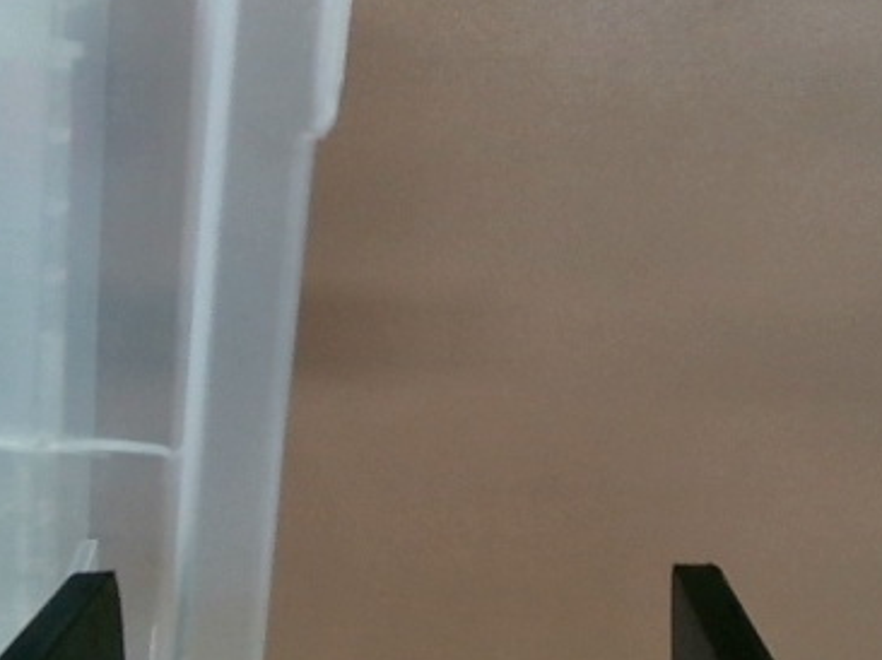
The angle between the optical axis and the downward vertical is 21°.
